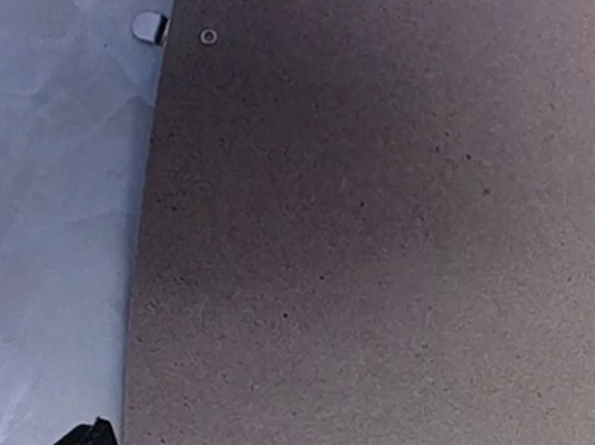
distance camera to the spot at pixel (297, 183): 6.2in
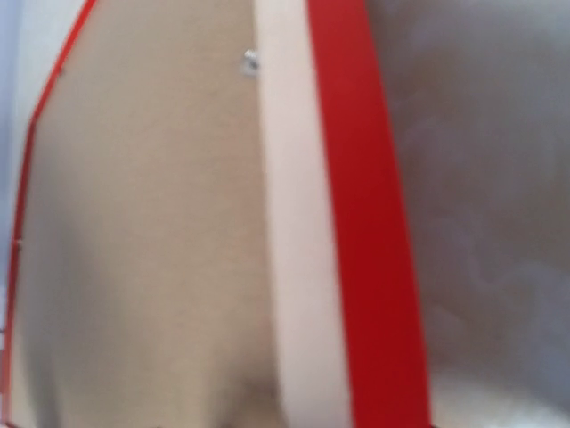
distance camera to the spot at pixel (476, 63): 4.6in
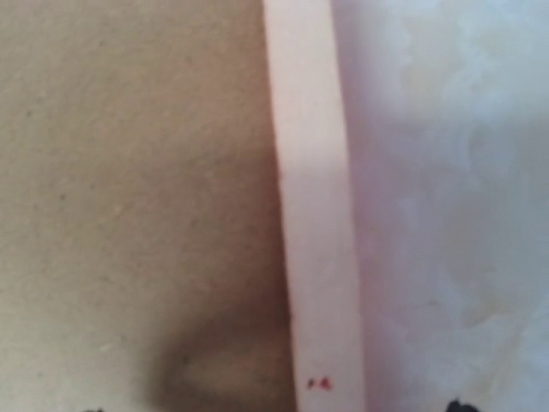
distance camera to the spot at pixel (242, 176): 4.2in
